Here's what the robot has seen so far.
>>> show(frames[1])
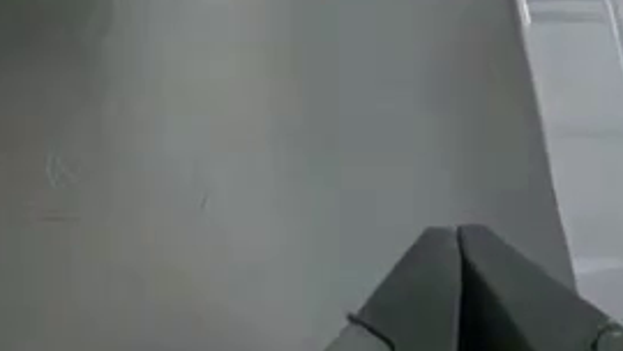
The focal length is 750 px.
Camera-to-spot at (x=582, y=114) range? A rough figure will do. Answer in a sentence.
The distance from the camera to the spot at (x=582, y=114) is 322 mm.
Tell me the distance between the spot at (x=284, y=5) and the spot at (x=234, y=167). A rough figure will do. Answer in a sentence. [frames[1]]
The spot at (x=234, y=167) lies at a distance from the spot at (x=284, y=5) of about 75 mm.
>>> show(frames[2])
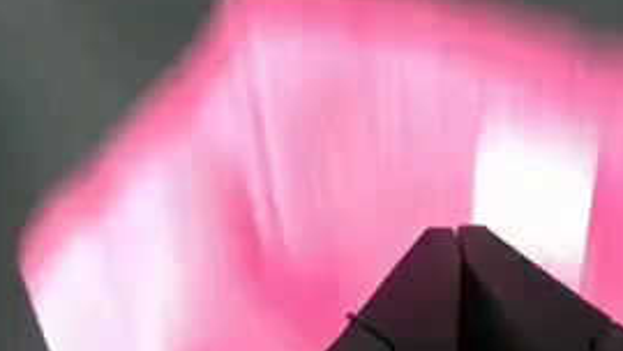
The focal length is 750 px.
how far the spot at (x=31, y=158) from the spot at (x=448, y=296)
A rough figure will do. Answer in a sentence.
The Euclidean distance from the spot at (x=31, y=158) to the spot at (x=448, y=296) measures 167 mm.
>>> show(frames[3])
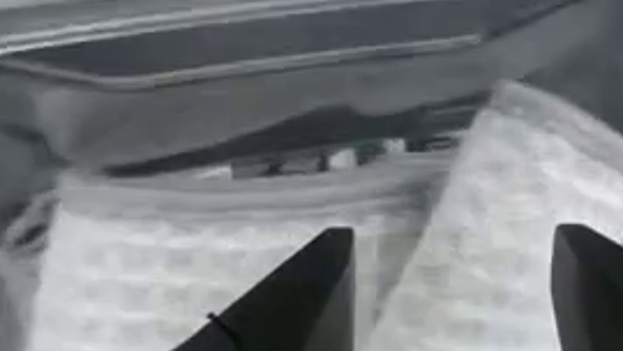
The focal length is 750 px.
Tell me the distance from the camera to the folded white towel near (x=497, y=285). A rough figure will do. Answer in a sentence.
The folded white towel near (x=497, y=285) has a depth from the camera of 135 mm.
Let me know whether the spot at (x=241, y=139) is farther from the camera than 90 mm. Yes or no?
yes
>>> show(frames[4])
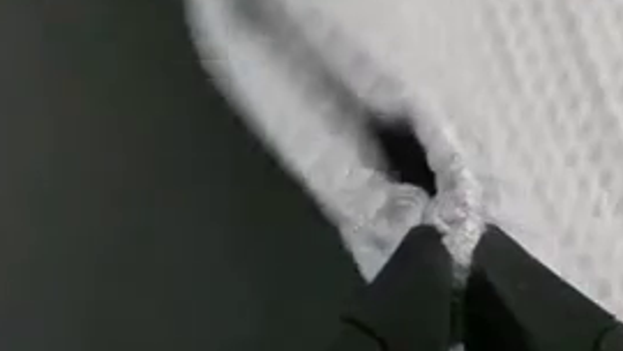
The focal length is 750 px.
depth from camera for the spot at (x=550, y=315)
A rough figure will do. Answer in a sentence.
The estimated depth of the spot at (x=550, y=315) from the camera is 74 mm.
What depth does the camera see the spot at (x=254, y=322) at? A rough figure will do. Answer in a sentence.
The depth of the spot at (x=254, y=322) is 201 mm.
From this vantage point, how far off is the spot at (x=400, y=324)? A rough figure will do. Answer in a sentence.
The range from the camera to the spot at (x=400, y=324) is 73 mm.
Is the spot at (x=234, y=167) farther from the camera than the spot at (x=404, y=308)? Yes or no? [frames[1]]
yes
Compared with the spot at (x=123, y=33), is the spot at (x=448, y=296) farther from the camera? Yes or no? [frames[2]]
no
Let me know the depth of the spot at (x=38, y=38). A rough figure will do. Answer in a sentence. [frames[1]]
The estimated depth of the spot at (x=38, y=38) from the camera is 296 mm.
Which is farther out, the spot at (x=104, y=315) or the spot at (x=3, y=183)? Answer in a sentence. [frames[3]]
Of the spot at (x=104, y=315) and the spot at (x=3, y=183), the one with the larger depth is the spot at (x=3, y=183).
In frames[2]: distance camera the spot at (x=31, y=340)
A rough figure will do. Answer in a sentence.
Relative to the camera, the spot at (x=31, y=340) sits at a depth of 209 mm.
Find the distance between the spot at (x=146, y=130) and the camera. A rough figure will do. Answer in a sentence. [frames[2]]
Seen from the camera, the spot at (x=146, y=130) lies at a depth of 196 mm.
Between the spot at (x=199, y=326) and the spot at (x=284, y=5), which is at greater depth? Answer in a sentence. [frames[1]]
When the spot at (x=199, y=326) and the spot at (x=284, y=5) are compared by camera distance, the farther is the spot at (x=284, y=5).
